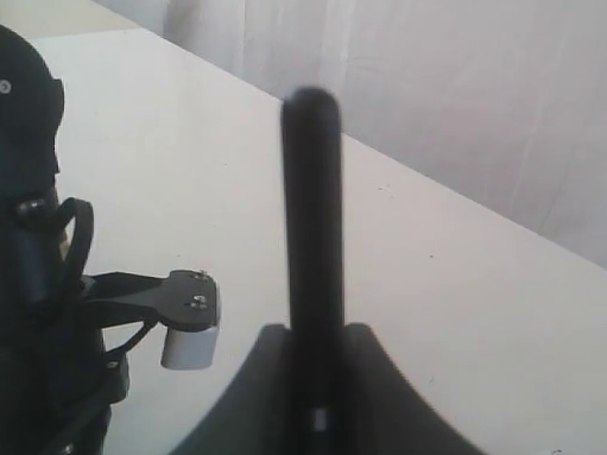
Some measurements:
How far is point (316,305) from where the picture was taken? Measure in metres. Round it. Number only.
0.10

What is the depth value of point (227,301)? Measure in metres. Round it. Number only.
0.49

Tell me the distance from the viewpoint to point (251,239). Measure in metres. Round it. Number only.
0.57

Depth estimate for point (561,93), please. Measure in metres. Round it. Number only.
0.67

At what distance from the camera does point (178,259) appear? Measure in metres. Round it. Number only.
0.53

